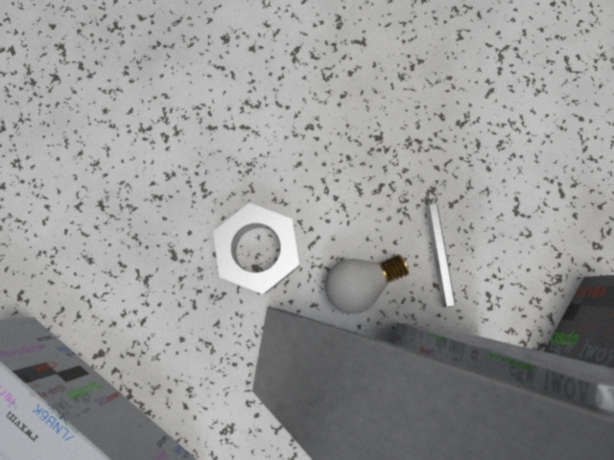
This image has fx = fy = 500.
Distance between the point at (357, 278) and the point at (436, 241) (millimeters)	51 mm
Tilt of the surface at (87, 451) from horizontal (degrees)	1°
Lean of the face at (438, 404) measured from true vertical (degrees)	18°
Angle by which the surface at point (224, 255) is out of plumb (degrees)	90°
